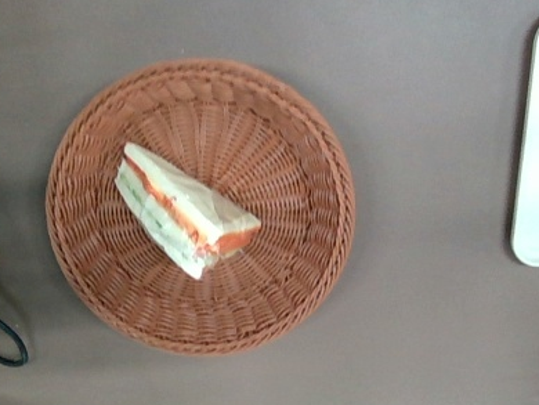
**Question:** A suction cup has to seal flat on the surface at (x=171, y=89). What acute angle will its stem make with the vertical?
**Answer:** 59 degrees

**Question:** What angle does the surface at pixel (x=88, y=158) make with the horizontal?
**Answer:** 60 degrees

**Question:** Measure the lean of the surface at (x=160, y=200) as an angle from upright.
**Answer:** 46 degrees

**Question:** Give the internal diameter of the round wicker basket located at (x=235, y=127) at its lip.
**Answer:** 27.4 centimeters

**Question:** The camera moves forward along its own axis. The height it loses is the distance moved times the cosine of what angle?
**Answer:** 16 degrees

